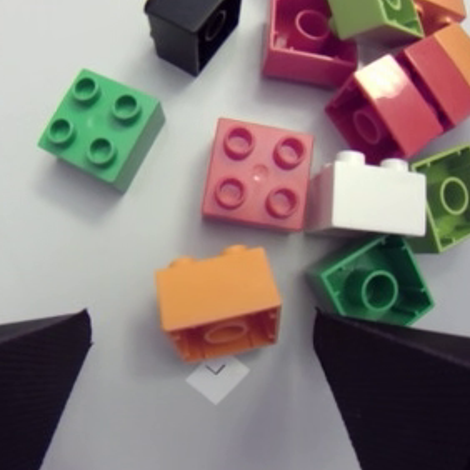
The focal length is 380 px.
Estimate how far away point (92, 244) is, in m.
0.132
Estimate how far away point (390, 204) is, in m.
0.101
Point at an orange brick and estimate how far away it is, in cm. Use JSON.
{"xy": [219, 295], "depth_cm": 9.7}
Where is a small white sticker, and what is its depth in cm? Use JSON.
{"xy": [219, 375], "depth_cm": 12.8}
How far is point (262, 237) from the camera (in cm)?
13.2
